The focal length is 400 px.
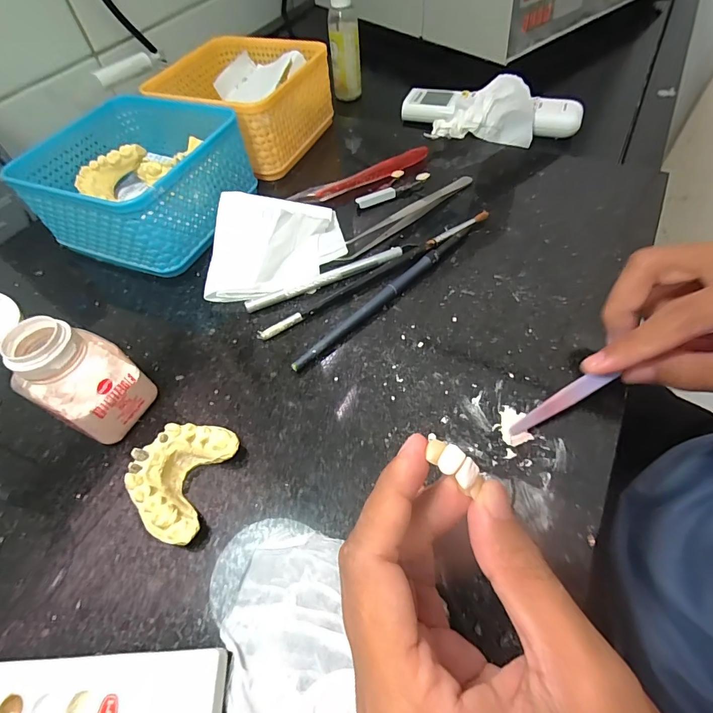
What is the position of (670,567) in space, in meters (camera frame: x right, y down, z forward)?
(0.237, 0.159, 0.299)

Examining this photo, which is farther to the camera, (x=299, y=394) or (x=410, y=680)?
(x=299, y=394)

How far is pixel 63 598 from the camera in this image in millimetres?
176

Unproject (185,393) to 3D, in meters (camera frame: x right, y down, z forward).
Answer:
(-0.102, 0.022, 0.237)

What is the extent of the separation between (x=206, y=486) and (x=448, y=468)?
131 millimetres

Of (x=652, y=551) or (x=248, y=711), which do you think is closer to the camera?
(x=248, y=711)

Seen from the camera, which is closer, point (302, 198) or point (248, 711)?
point (248, 711)

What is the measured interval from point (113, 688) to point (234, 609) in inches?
1.87

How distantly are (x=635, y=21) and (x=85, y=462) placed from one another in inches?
33.84

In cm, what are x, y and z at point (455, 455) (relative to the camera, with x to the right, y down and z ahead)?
(3.4, 3.4, 13.6)

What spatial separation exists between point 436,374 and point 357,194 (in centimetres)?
19.0

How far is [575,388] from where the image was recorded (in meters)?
0.207

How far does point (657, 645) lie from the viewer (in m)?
0.284

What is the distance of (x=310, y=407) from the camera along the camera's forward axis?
0.737 feet

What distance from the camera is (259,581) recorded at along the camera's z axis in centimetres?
17.6

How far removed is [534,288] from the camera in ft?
0.853

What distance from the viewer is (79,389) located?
209mm

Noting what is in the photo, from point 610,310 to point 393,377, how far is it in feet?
0.397

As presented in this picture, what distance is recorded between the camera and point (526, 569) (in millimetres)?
120

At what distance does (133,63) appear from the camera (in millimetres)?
412

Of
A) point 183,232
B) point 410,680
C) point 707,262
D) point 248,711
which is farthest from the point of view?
point 183,232

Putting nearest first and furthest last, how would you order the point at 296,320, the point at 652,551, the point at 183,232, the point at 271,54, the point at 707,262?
the point at 707,262 < the point at 296,320 < the point at 183,232 < the point at 652,551 < the point at 271,54

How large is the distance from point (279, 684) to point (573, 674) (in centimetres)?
11.0
